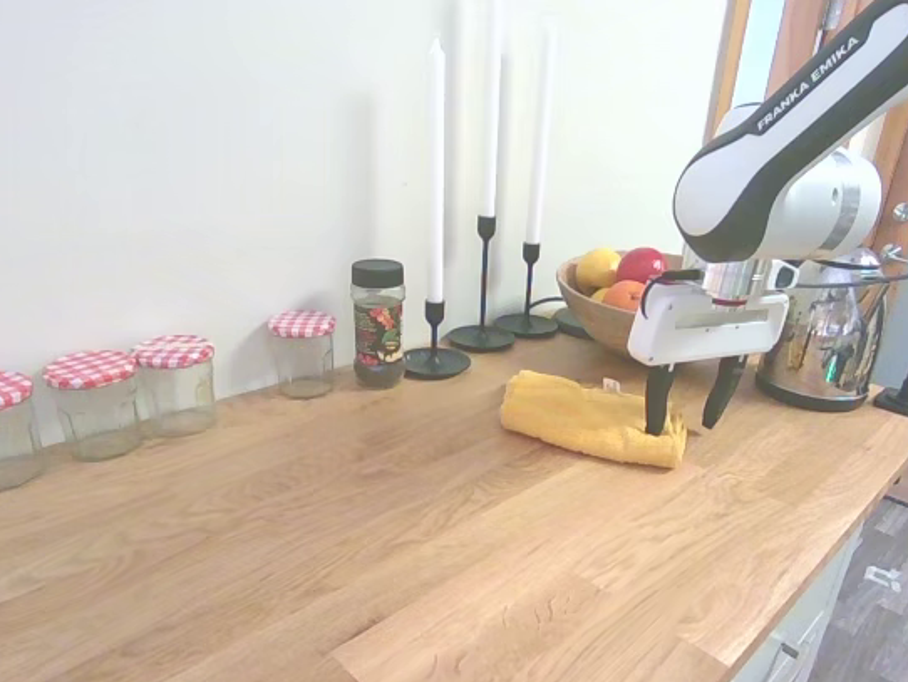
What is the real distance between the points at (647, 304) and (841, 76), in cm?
26.2
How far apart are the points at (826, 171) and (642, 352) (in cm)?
22.6
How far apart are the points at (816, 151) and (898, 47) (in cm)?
7.4
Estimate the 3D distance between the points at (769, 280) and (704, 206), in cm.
18.8
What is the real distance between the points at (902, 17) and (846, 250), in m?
0.210
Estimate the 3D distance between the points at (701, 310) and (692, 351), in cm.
4.3
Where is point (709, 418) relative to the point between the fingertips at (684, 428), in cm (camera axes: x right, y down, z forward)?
3.5, -1.1, 1.6
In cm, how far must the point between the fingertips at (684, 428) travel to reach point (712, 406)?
4.6
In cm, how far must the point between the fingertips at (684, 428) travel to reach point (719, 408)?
4.8
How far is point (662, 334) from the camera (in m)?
0.661
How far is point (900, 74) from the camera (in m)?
0.403
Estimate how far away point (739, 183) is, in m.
0.500
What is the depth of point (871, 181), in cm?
54.0
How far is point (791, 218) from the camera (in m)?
0.520
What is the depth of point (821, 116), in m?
0.442
